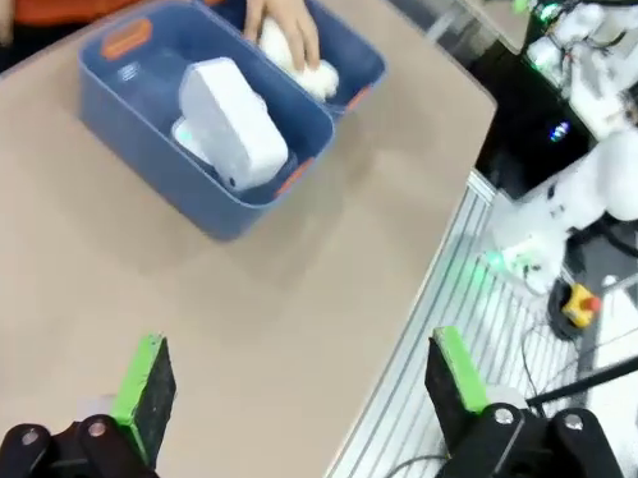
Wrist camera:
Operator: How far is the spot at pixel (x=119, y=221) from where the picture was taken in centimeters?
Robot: Around 47.0 centimetres
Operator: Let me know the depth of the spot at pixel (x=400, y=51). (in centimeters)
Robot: Around 90.7 centimetres
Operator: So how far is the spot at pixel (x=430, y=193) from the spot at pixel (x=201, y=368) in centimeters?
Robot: Around 47.0 centimetres
